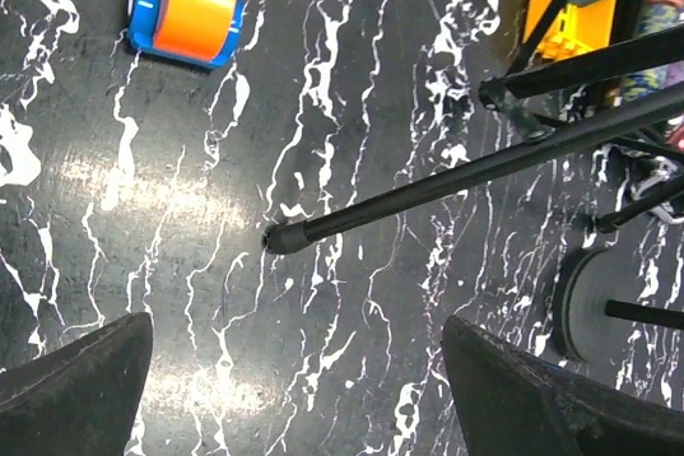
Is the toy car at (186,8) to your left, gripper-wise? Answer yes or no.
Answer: Yes
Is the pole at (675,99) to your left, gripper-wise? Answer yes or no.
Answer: No
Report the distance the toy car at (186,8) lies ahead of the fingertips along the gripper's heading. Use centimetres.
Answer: Approx. 16.4 cm
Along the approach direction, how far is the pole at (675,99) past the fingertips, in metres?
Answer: Approx. 0.105 m
